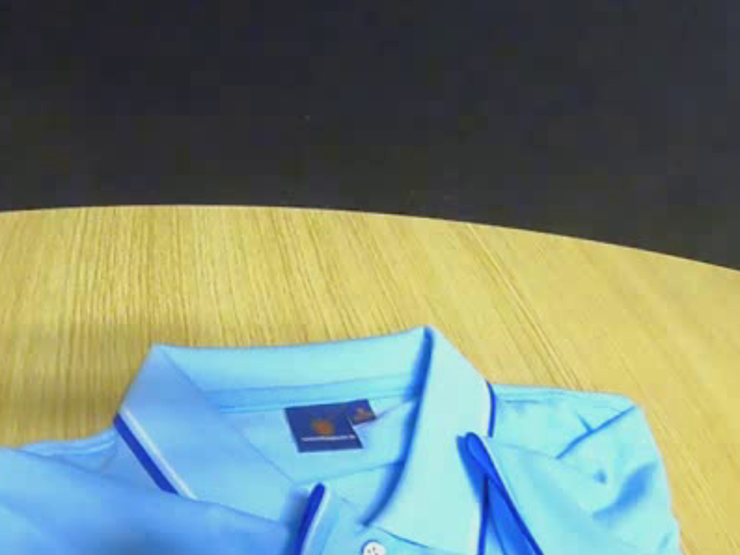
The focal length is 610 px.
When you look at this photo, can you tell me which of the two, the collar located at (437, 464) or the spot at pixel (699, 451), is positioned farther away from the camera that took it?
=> It would be the spot at pixel (699, 451).
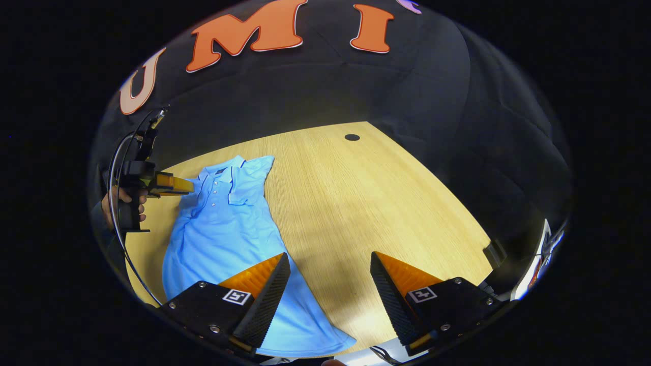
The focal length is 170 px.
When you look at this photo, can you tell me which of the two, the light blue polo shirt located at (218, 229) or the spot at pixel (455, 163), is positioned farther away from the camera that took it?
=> It would be the spot at pixel (455, 163).
